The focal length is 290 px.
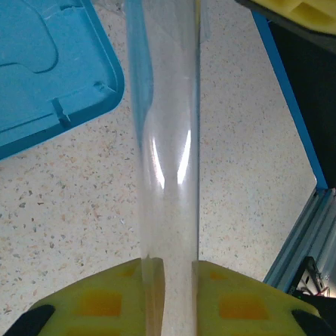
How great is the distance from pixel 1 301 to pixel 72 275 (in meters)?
0.05

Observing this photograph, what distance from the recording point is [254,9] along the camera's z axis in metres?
0.08

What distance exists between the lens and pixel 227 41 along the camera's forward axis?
431 mm

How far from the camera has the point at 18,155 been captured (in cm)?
20.0

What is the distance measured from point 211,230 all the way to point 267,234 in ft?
0.40

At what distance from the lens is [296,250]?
45.2cm

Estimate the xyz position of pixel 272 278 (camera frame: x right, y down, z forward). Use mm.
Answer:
(139, 147, 389)

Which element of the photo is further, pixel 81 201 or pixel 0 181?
pixel 81 201

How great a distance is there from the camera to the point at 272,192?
0.44m

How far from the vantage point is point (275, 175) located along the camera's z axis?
450 mm

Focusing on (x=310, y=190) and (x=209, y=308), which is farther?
(x=310, y=190)

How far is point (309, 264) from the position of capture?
1.491ft

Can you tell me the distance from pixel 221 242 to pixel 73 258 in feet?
0.58

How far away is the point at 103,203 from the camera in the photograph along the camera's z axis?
238 mm

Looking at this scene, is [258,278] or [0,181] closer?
[0,181]

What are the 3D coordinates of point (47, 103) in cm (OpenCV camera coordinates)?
(-8.9, -4.7, 21.6)

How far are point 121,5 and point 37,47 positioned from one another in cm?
11.6
